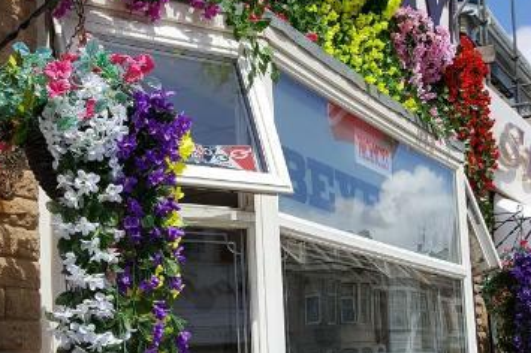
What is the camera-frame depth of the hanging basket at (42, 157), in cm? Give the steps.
Opposite edges: (30, 124), (53, 201)
Physical span across the view ≈ 20.6 cm
Span in pixels = sqrt((53 - 30)^2 + (201 - 124)^2) = 80 px
Focal length ≈ 1000 px
Depth = focal length * physical span / span in pixels = 1000 * 20.6 / 80 = 257.5 cm
